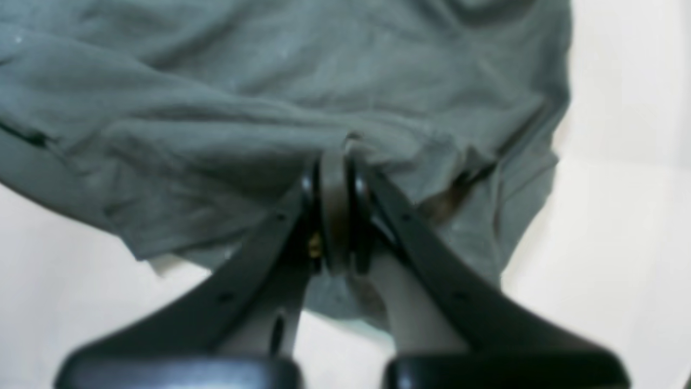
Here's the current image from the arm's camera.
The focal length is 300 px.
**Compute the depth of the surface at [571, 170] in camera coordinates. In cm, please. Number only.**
20.0

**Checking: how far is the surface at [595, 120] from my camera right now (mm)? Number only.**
205

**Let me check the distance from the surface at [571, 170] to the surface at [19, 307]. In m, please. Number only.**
0.360

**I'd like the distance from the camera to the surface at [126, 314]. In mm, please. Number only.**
176

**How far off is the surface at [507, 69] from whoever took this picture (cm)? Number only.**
21.0

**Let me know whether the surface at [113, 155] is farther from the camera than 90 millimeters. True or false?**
True

